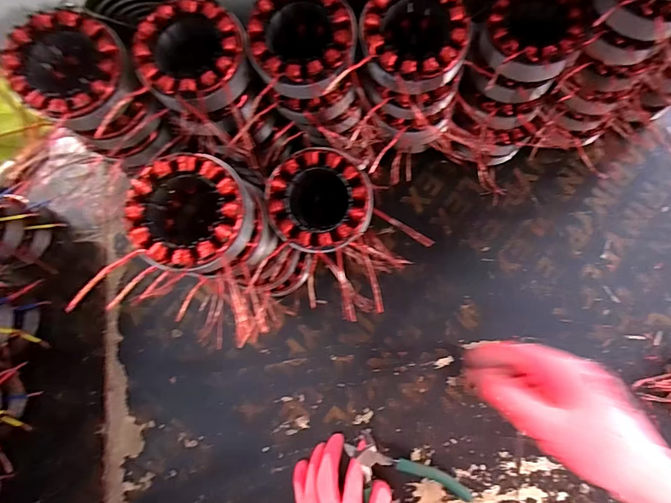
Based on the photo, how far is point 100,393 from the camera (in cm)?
52.3

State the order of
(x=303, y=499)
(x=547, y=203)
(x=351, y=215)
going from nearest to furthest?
(x=351, y=215) < (x=303, y=499) < (x=547, y=203)

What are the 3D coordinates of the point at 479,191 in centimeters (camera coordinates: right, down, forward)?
(19.0, -7.9, 51.6)

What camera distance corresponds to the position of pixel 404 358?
0.49 metres

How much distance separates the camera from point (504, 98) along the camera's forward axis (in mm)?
395

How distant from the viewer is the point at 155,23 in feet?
1.11

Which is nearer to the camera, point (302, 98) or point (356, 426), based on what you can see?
point (302, 98)

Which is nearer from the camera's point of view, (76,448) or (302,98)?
(302,98)

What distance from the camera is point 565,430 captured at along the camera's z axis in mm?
279

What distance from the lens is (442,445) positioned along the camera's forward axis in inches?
18.39

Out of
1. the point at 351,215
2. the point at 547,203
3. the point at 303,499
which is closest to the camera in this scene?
the point at 351,215

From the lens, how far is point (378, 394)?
0.49 meters

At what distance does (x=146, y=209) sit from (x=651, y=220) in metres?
0.56

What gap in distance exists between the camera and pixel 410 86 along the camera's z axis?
0.33 meters

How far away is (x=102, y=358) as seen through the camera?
525 mm

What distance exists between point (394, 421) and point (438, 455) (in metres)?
0.06

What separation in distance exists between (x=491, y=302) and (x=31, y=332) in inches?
22.01

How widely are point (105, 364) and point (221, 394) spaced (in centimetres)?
14.7

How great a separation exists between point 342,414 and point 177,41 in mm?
419

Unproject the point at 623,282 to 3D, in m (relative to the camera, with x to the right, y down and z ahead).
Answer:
(0.356, 0.038, 0.474)

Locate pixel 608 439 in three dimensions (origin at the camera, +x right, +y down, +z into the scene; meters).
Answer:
(0.188, 0.129, 0.265)
